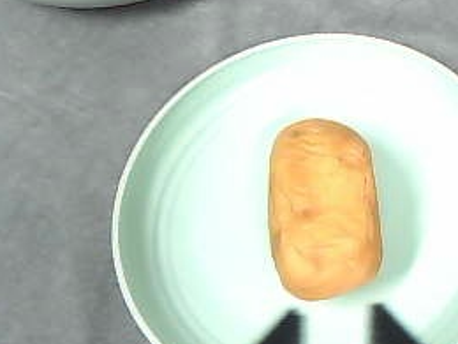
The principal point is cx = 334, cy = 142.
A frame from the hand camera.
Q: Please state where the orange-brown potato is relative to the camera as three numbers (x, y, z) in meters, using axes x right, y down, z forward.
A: (-0.004, 0.036, 0.345)
